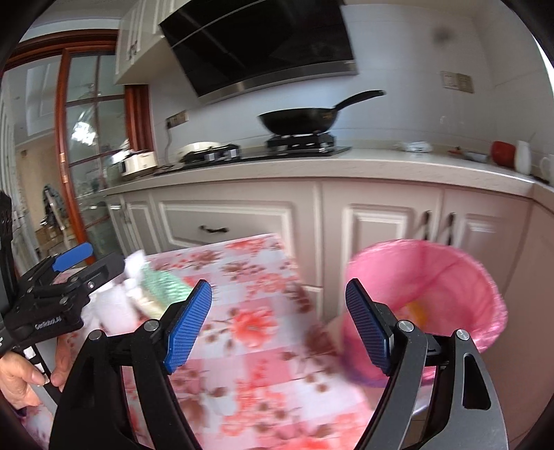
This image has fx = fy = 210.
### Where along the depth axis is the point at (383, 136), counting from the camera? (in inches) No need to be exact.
It's roughly 33 inches from the lens.

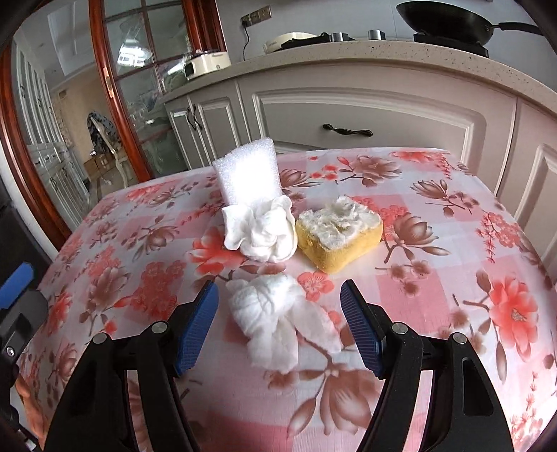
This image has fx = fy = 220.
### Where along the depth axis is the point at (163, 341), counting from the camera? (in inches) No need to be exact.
It's roughly 3 inches from the lens.

